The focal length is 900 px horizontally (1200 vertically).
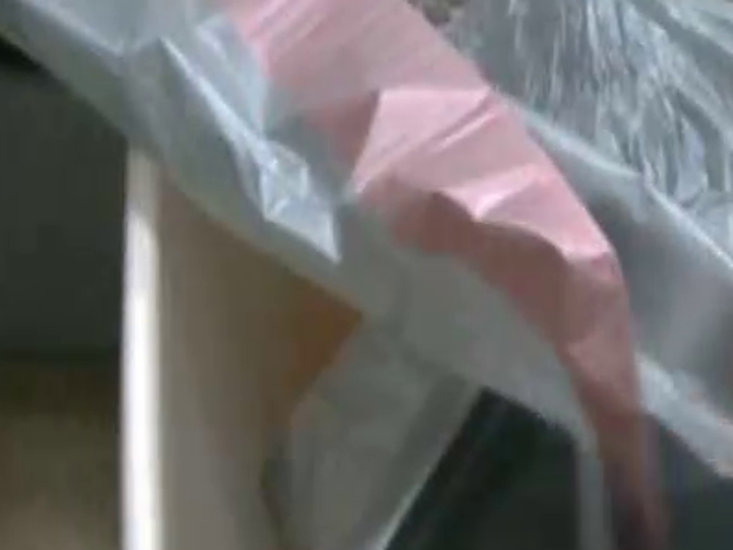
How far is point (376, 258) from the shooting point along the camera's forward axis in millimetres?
134

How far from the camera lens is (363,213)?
134 millimetres

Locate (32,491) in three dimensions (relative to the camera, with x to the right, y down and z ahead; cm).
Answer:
(-22.6, 11.4, 66.7)

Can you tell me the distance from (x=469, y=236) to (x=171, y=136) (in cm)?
6.0

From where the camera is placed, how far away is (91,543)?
652mm

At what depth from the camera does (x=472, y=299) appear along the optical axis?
12.5cm

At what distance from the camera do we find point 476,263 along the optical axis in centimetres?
12.4

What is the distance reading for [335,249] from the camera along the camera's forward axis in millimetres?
137

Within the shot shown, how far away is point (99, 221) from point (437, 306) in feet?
1.826

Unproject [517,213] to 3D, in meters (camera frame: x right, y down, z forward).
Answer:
(0.020, -0.006, 0.121)

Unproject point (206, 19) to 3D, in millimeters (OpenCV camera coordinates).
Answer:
(-26, -32, 164)

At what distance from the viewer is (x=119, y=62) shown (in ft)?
0.545

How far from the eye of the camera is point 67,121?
2.017 feet

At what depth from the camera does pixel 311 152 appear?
14.3cm
